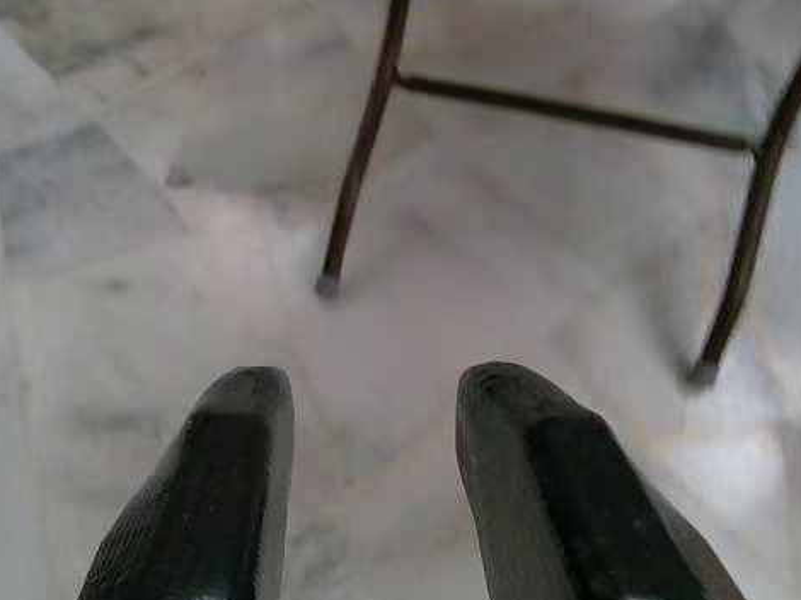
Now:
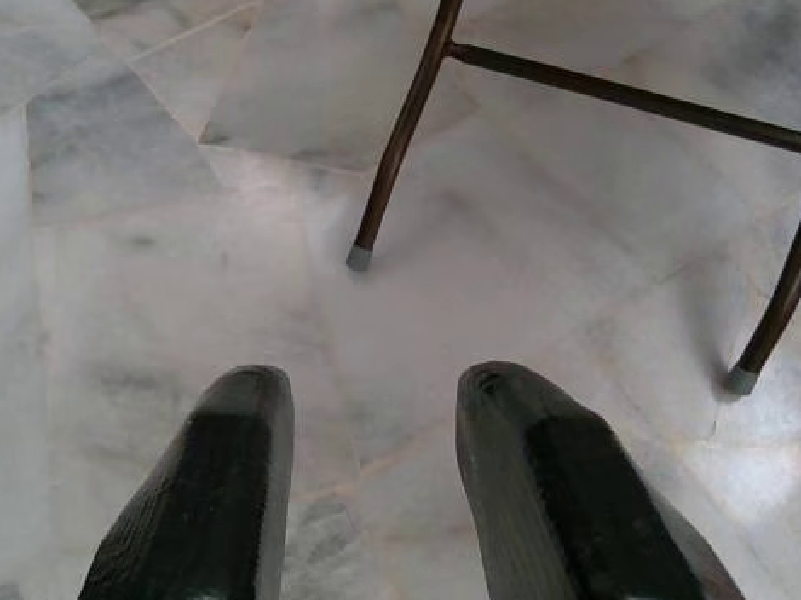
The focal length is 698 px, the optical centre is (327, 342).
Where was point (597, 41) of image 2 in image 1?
[539, 62]
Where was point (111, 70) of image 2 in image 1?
[75, 123]
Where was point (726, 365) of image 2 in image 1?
[690, 360]
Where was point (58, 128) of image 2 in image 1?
[27, 183]
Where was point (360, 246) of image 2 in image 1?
[328, 273]
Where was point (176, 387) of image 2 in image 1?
[157, 425]
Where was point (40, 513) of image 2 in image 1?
[31, 561]
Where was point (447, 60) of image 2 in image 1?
[395, 89]
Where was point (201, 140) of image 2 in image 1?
[167, 184]
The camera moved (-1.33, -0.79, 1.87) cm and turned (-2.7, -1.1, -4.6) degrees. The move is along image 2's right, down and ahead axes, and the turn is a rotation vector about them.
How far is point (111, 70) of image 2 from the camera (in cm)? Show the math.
Match in image 1: (75, 123)
Lens distortion: small
Without the rotation = (75, 123) rotated by (2.7, 1.1, 4.6) degrees = (106, 69)
Disparity in x = 106 - 111 = -5 px, too small to triangulate
Depth by eye ≈ 89.5 cm
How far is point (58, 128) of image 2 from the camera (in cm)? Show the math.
Match in image 1: (27, 183)
Lens distortion: small
Without the rotation = (27, 183) rotated by (2.7, 1.1, 4.6) degrees = (54, 126)
Disparity in x = 54 - 58 = -4 px, too small to triangulate
Depth by eye ≈ 87.3 cm
